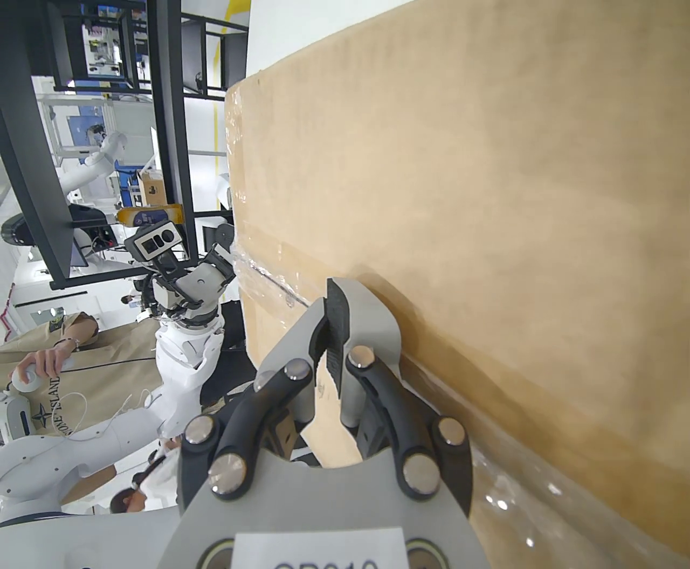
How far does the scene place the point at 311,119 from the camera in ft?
0.400

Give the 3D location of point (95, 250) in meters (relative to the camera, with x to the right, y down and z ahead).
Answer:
(-1.156, -0.181, 1.171)

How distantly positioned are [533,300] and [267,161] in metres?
0.162

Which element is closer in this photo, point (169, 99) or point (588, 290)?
point (588, 290)

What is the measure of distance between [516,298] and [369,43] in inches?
4.17

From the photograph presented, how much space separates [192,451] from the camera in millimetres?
63

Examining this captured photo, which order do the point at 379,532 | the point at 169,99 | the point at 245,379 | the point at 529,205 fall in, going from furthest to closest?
the point at 245,379
the point at 169,99
the point at 529,205
the point at 379,532

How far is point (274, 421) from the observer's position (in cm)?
7.2

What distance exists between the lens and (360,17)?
0.803ft

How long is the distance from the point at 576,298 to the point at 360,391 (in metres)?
0.065

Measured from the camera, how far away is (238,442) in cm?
6.1

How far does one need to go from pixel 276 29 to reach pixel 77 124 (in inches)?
151.16

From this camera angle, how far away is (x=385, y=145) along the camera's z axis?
98 mm

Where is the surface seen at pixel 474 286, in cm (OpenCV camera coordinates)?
(4.5, 0.0, 8.6)

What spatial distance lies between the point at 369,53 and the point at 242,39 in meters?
1.783

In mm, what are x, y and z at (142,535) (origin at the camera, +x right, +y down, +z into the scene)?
(-299, 372, 365)

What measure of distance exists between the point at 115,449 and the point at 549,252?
68.0 centimetres

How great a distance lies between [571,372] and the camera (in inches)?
2.76

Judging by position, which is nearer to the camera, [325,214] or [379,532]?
[379,532]

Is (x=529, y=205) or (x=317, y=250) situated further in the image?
(x=317, y=250)

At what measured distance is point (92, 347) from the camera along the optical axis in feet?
2.395

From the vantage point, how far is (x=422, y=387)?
0.108 meters

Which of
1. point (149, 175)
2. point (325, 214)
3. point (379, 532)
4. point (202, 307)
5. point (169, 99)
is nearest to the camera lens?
point (379, 532)
